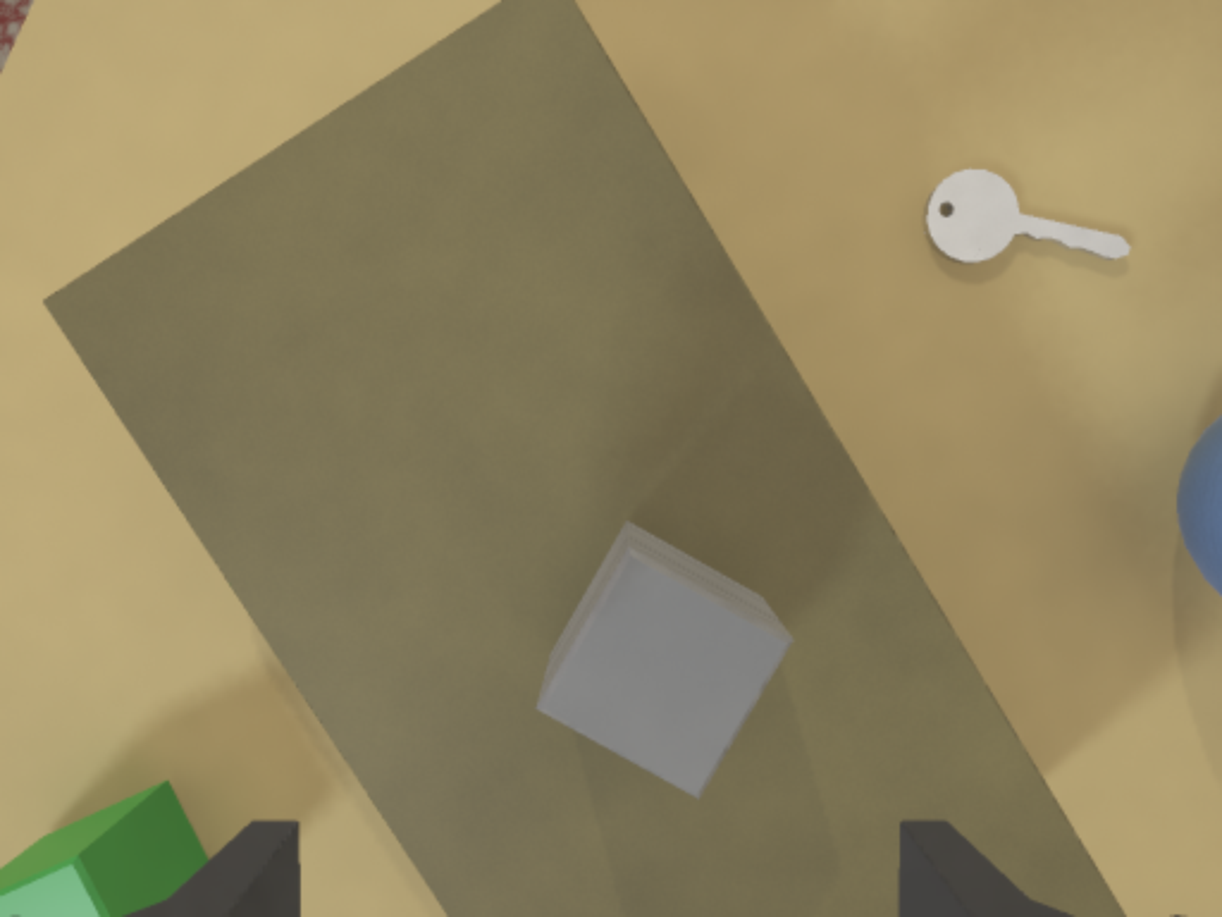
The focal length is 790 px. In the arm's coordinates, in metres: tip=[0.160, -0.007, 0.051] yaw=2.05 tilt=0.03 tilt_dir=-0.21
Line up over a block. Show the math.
Block: pixel (662, 660)
Going straight down, the gripper lands at: (606, 723)
Gap right in the image ≈ 0.011 m
Gap up in the image ≈ 0.025 m
Image right, in the arm's axes = (cos(yaw), sin(yaw)) = (cos(2.05), sin(2.05)) = (-0.461, 0.887)
Image up, in the arm's axes = (-sin(yaw), cos(yaw)) = (-0.887, -0.461)
Move = gap right × image right + gap up × image up = 0.011 × (-0.461, 0.887) + 0.025 × (-0.887, -0.461) = (-0.027, -0.002) m
New position = tip + move = (0.160, -0.007) + (-0.027, -0.002) = (0.133, -0.009) m
Length of the move = √((-0.027)² + (-0.002)²) = 0.027 m
Lined up before the move (within 0.02 m)? 0.027 ≥ 0.02, so no
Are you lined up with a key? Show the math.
Key: pixel (998, 220)
Going straight down, the gripper lands at: (606, 723)
Gap right in the image ≈ 0.104 m
Gap up in the image ≈ 0.117 m
Image right, in the arm's axes = (cos(yaw), sin(yaw)) = (cos(2.05), sin(2.05)) = (-0.461, 0.887)
Image up, in the arm's axes = (-sin(yaw), cos(yaw)) = (-0.887, -0.461)
Move = gap right × image right + gap up × image up = 0.104 × (-0.461, 0.887) + 0.117 × (-0.887, -0.461) = (-0.152, 0.038) m
New position = tip + move = (0.160, -0.007) + (-0.152, 0.038) = (0.008, 0.031) m
Length of the move = √((-0.152)² + 0.038²) = 0.157 m
Lined up (within 0.02 m)? 0.157 ≥ 0.02, so no
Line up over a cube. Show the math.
Cube: pixel (106, 860)
Going straight down, the gripper lands at: (606, 723)
Gap right in the image ≈ -0.123 m
Gap up in the image ≈ -0.045 m
Image right, in the arm's axes = (cos(yaw), sin(yaw)) = (cos(2.05), sin(2.05)) = (-0.461, 0.887)
Image up, in the arm's axes = (-sin(yaw), cos(yaw)) = (-0.887, -0.461)
Move = gap right × image right + gap up × image up = -0.123 × (-0.461, 0.887) + (-0.045) × (-0.887, -0.461) = (0.097, -0.088) m
New position = tip + move = (0.160, -0.007) + (0.097, -0.088) = (0.257, -0.095) m
Length of the move = √(0.097² + (-0.088)²) = 0.131 m
Lined up before the move (within 0.02 m)? 0.131 ≥ 0.02, so no
